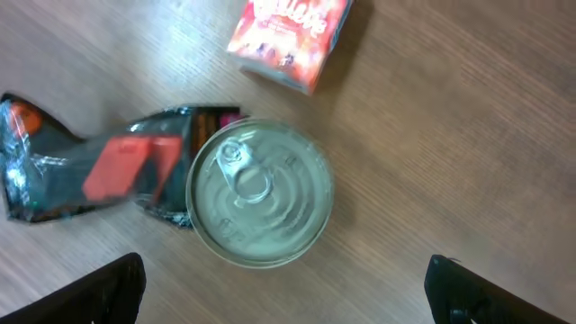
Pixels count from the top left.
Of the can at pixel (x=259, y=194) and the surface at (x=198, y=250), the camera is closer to the can at pixel (x=259, y=194).
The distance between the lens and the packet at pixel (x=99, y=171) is 17 cm.
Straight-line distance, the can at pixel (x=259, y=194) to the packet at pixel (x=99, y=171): 10 cm.
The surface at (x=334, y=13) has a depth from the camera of 15 cm.
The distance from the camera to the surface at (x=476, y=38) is 17 cm.
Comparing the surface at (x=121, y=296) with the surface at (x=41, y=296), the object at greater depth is the surface at (x=41, y=296).
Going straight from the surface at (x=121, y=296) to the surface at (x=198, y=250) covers 11 cm.
